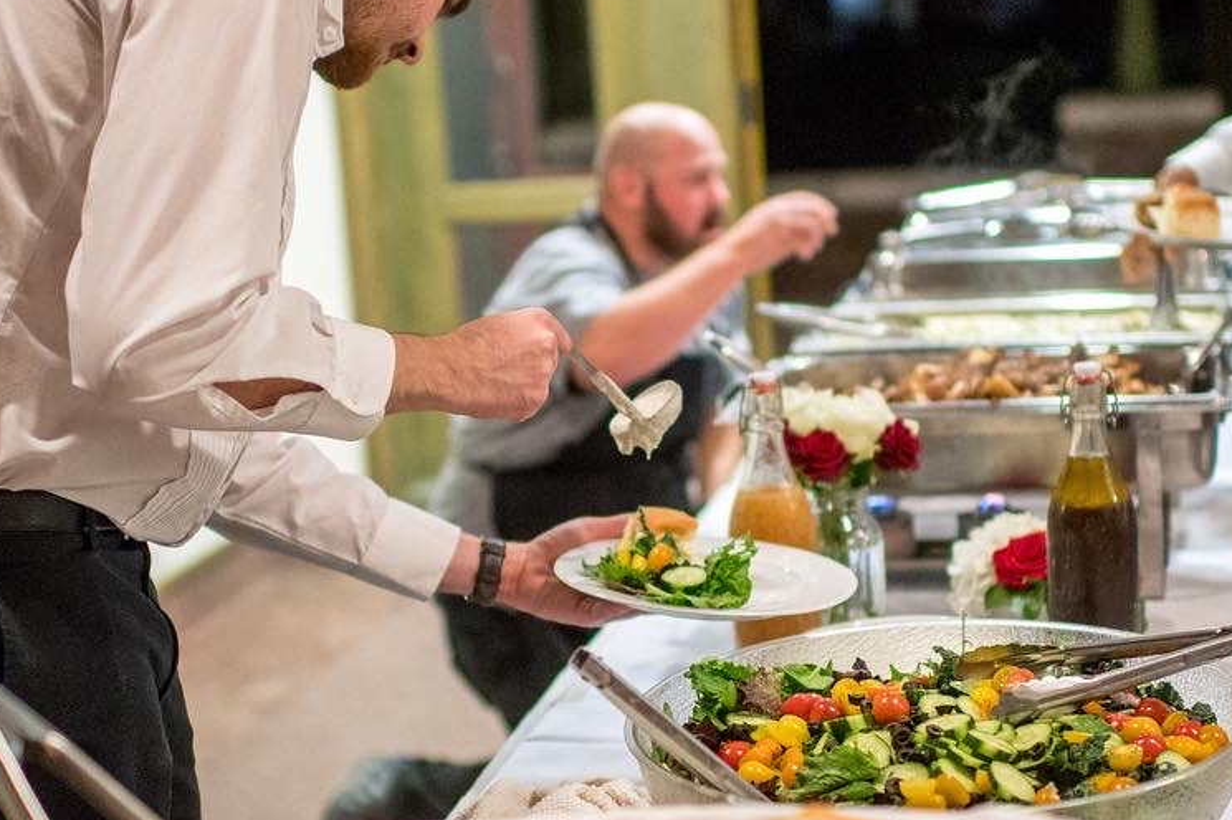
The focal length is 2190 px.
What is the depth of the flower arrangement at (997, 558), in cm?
193.5
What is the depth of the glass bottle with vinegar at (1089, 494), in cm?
180.5
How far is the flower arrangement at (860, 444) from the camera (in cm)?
204.7
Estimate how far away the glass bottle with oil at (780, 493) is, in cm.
193.9
